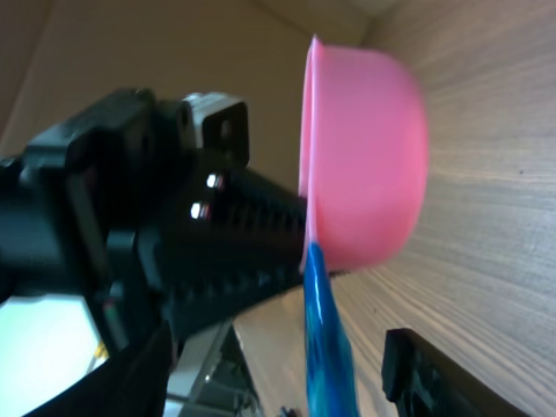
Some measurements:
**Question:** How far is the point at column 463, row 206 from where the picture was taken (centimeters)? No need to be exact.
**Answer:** 38 centimeters from the camera.

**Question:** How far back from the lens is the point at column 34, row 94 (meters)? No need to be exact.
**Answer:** The point at column 34, row 94 sits about 0.72 meters away.

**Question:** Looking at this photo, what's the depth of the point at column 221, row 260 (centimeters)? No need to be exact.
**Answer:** That's 12 centimeters.

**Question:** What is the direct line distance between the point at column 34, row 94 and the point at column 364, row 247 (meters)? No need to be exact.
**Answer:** It's about 0.81 meters.

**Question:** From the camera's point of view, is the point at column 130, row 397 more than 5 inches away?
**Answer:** No.

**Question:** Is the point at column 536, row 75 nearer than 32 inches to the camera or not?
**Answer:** Yes.

